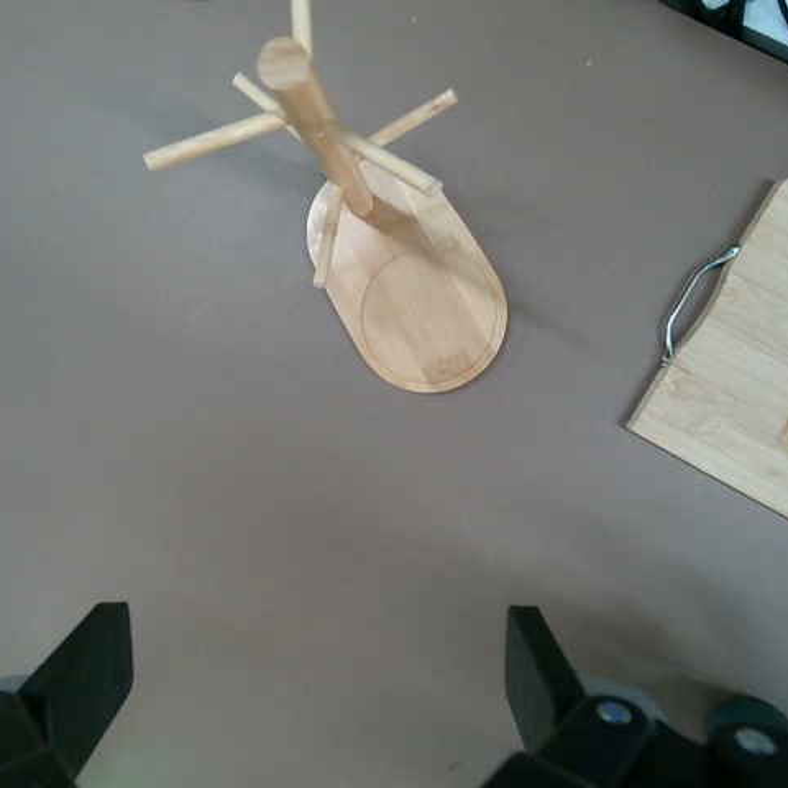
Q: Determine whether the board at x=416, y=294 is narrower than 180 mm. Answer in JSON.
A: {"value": true}
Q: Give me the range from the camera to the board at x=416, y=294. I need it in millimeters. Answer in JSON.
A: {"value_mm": 563}
